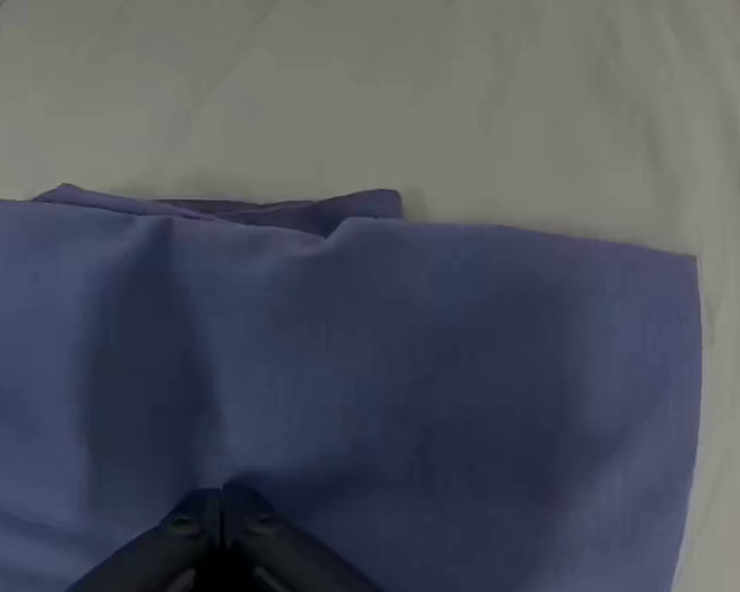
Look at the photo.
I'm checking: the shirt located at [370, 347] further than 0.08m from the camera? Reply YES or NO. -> YES
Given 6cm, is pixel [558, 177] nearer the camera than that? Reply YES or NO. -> NO
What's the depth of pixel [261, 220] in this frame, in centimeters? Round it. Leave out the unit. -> 14
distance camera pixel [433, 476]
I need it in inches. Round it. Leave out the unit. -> 4
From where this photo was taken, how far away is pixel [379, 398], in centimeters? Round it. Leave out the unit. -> 11
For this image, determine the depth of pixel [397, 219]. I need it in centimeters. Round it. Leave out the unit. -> 13
